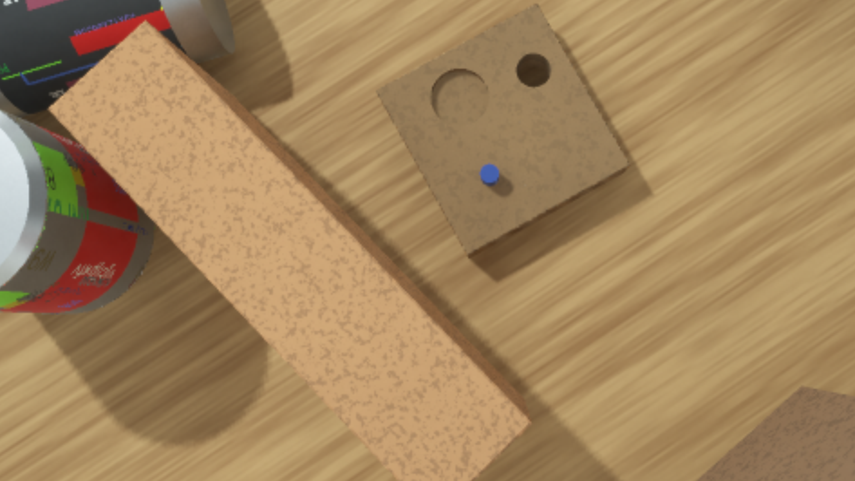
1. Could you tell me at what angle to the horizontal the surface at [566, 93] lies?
About 0°.
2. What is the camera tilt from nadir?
About 7°.
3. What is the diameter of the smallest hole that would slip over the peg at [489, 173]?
About 0.8 cm.
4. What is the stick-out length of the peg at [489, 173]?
About 1.0 cm.
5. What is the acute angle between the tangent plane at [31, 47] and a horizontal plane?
About 29°.
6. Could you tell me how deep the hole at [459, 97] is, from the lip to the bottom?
About 0.4 cm.
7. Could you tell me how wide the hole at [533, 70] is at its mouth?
About 1.5 cm.
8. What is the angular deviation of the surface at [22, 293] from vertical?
About 0°.
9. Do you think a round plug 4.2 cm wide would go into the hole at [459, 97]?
No.
